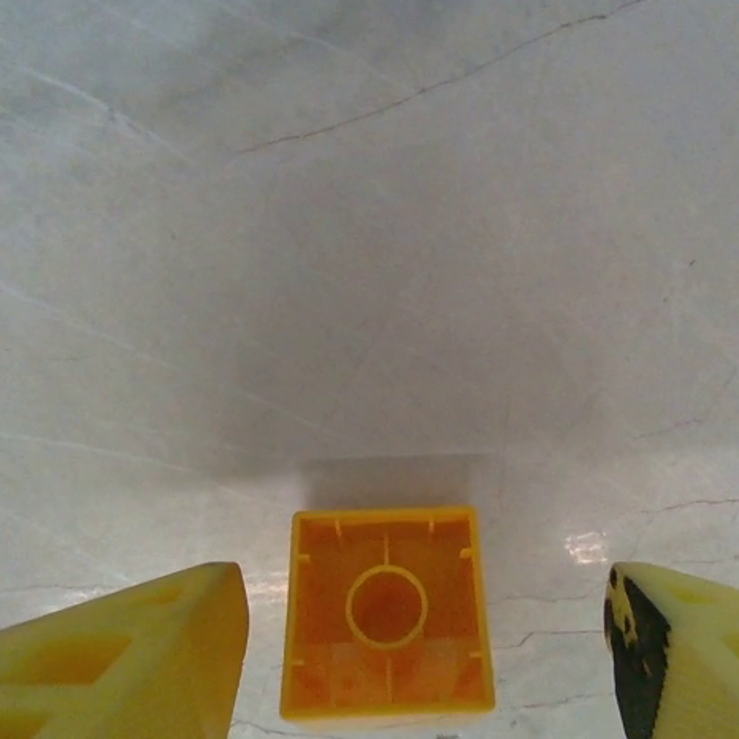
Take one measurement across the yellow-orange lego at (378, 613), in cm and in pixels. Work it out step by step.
Actual size ≈ 3.1 cm
Opposite edges: (288, 617), (484, 609)
Apparent size = √((484 - 288)² + (617 - 609)²) = 196 px
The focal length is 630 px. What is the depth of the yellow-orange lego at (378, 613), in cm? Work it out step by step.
Distance = focal length · actual size / apparent size = 630 · 3.1 / 196 = 10.0 cm
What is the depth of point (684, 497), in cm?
11.9
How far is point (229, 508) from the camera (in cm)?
11.5
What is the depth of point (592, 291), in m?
0.108
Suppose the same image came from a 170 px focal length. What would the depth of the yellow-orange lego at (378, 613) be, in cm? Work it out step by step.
Distance = focal length · actual size / apparent size = 170 · 3.1 / 196 = 2.7 cm
